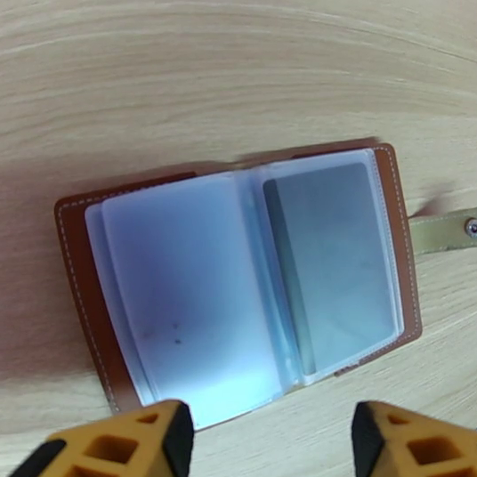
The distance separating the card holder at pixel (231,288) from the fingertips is 60 millimeters.
